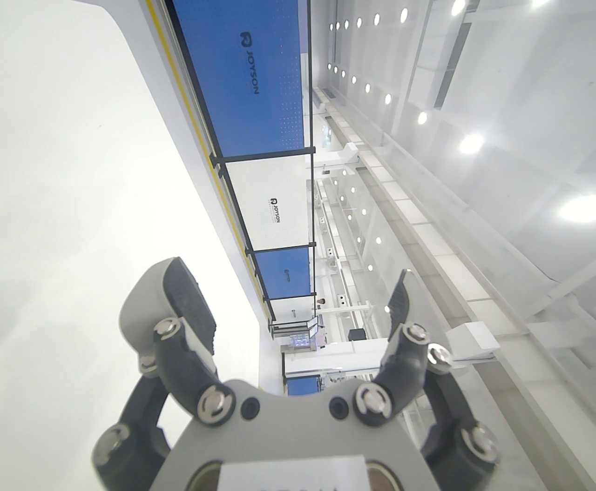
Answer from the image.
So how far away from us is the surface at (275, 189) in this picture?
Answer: 2.40 m
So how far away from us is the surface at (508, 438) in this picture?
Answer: 2.92 m
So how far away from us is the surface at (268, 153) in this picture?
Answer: 2.17 m
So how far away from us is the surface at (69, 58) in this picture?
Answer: 0.21 m
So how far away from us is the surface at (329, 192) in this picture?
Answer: 7.32 m
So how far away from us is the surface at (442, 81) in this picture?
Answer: 3.78 m
